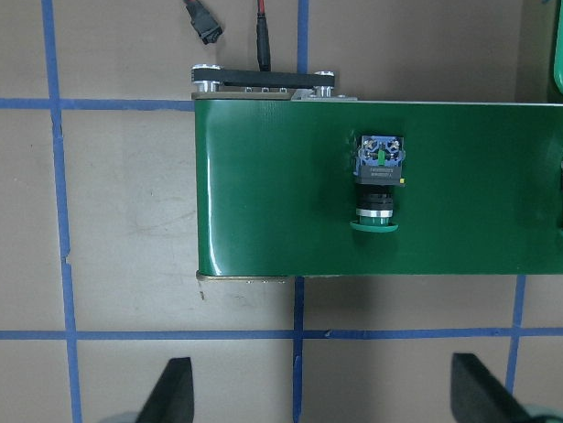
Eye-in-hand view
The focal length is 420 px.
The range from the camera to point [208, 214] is 36.2cm.
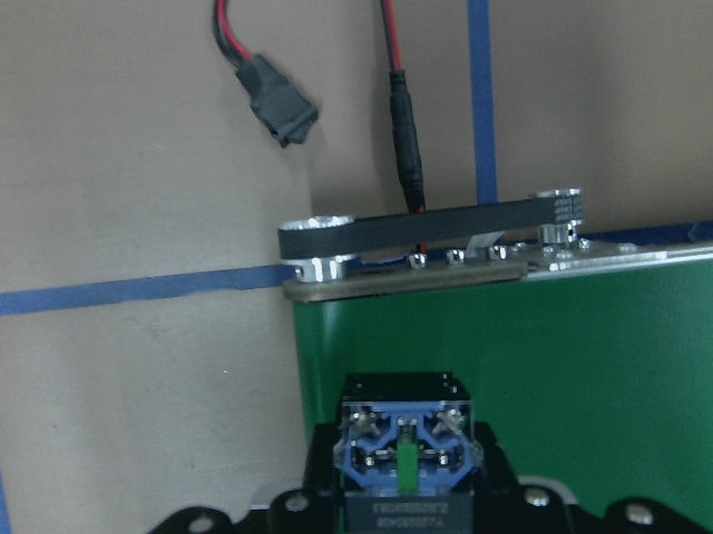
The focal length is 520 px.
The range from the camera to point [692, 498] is 19.7cm.
